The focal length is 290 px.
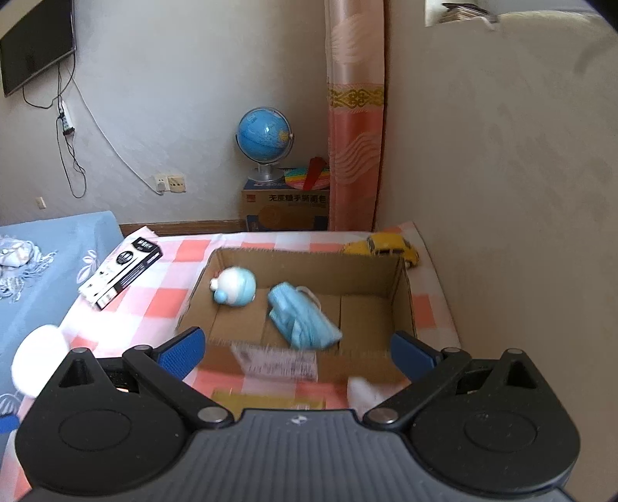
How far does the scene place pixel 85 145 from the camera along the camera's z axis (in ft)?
3.649

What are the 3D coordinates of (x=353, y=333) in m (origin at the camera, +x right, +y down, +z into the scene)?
(0.052, 0.094, 0.318)

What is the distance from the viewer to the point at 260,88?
3.366ft

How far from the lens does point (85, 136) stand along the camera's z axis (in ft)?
3.543

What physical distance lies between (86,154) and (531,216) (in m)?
1.746

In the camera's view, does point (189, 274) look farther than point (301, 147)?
No

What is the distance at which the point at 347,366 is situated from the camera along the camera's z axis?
23.9cm

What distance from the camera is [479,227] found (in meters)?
0.284

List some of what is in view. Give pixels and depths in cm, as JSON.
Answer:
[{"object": "round blue toy", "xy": [234, 287], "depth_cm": 32.1}, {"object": "cardboard box", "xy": [382, 362], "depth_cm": 23.1}, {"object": "blue mask", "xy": [303, 322], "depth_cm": 29.9}, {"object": "yellow toy car", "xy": [386, 246], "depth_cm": 39.3}]

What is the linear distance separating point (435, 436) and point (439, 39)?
18.83 inches

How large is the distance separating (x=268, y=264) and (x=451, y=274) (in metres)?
0.242

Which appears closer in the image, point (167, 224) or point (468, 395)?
point (468, 395)

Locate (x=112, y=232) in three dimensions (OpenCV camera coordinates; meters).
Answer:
(-0.637, -0.066, 0.778)

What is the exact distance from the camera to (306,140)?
1.158 meters

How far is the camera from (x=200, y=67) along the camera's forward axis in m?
0.956

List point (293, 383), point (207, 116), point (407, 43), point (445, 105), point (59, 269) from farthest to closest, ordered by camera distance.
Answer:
point (207, 116)
point (59, 269)
point (407, 43)
point (445, 105)
point (293, 383)

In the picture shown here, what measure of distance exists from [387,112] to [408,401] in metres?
0.779

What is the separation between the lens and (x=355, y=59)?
23.84 inches
